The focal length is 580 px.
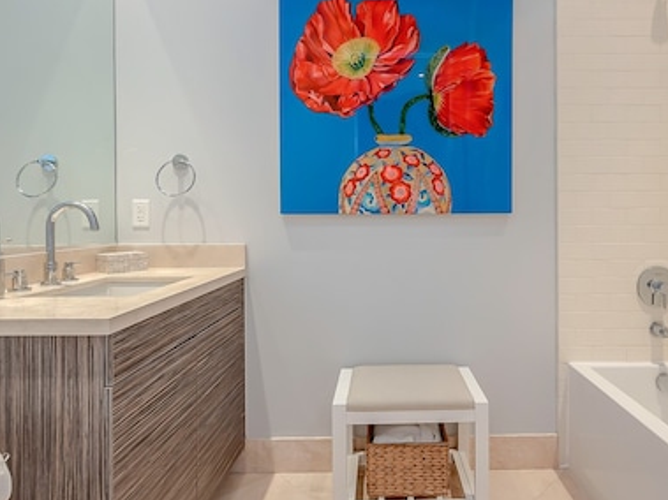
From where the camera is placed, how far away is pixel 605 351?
7.58 feet

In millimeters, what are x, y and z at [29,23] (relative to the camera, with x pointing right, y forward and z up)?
(-1000, 1979, 753)

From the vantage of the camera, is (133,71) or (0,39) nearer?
(0,39)

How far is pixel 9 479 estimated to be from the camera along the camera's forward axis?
1.23 metres

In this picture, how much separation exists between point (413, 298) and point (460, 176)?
537 mm

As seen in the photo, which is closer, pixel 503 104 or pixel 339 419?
pixel 339 419

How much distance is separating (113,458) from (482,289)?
1.51 metres

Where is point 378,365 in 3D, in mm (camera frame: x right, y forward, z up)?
(187, 2383, -470)

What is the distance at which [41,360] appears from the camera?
1350mm

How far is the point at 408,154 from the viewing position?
2.31 metres

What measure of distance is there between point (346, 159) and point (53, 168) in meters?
1.05

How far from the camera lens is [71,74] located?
219 cm

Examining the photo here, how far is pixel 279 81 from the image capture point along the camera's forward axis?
2.35m

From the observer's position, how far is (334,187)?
234 cm

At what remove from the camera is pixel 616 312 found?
229 centimetres

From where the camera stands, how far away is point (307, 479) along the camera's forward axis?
2.40m

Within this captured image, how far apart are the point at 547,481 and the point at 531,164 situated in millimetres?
1271

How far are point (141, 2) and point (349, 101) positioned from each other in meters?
0.94

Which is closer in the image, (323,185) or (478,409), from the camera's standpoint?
(478,409)

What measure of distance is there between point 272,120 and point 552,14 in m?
1.23

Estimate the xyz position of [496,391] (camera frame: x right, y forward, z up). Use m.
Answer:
(0.68, 2.37, -0.59)
